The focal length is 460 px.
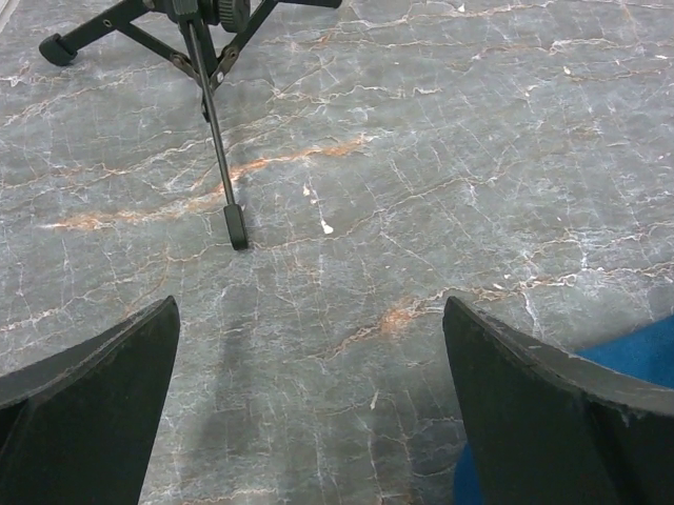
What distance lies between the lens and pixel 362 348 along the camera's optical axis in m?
0.200

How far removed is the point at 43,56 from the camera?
0.271 m

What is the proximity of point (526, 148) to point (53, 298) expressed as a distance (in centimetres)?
25.3

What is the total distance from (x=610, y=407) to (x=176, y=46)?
0.305 meters

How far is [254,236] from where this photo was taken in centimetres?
22.5

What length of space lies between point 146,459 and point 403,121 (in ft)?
0.687

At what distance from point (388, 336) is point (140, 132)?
7.06 inches

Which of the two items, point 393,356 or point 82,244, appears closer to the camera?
point 393,356

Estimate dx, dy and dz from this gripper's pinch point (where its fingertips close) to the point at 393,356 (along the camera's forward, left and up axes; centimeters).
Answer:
(5.0, -3.3, -2.6)

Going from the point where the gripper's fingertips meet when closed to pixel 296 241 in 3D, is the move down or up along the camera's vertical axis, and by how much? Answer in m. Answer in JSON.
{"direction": "up", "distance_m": 0.024}

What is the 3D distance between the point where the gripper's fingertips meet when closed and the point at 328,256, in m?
0.074

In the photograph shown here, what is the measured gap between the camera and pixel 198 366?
0.196 metres

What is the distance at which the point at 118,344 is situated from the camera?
0.101 m

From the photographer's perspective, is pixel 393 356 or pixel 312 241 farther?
pixel 312 241

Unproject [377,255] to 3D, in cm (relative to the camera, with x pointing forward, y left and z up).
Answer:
(22.1, -1.9, -0.1)

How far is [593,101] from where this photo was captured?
0.869ft

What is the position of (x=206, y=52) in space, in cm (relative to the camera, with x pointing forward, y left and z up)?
(23.5, 6.8, 10.5)

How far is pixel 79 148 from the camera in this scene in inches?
9.81

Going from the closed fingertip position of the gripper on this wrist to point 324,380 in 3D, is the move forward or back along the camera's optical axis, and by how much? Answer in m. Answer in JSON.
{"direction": "forward", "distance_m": 0.045}

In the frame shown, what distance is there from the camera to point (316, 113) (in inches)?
10.27

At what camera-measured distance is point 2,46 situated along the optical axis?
0.942ft

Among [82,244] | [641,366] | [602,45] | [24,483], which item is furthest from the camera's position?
[602,45]

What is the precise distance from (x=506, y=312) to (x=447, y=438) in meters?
0.062

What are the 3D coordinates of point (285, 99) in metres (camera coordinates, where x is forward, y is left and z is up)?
(0.265, 0.030, 0.090)

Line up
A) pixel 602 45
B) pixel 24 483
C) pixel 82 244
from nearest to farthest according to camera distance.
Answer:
pixel 24 483 < pixel 82 244 < pixel 602 45

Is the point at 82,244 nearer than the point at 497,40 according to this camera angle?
Yes

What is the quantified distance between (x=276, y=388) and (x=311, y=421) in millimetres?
20
